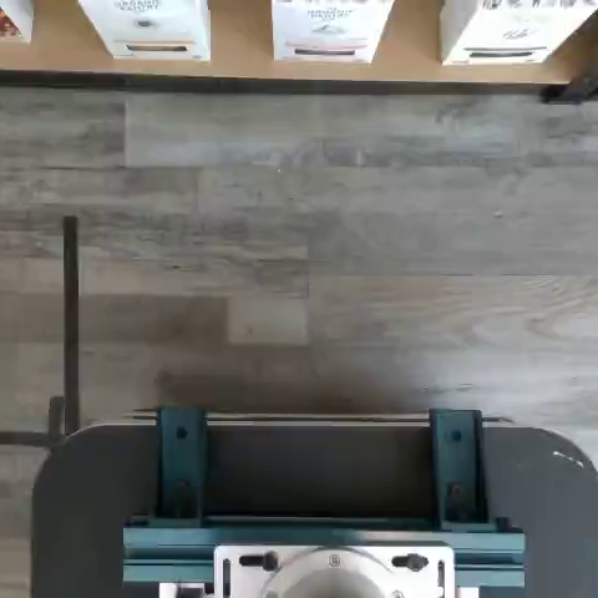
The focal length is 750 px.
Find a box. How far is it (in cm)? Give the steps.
Position in the image: (484, 31)
Edge pixels: (441, 32), (573, 32)
Size in pixels = 573 - 441 = 132 px
True size ≈ 14.4 cm
Depth = focal length · true size / size in pixels = 750 · 14.4 / 132 = 81.8 cm
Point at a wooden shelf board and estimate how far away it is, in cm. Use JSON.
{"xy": [66, 44], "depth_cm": 92.7}
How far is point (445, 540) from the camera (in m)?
0.601
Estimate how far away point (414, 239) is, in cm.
98.5
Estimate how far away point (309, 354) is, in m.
0.986
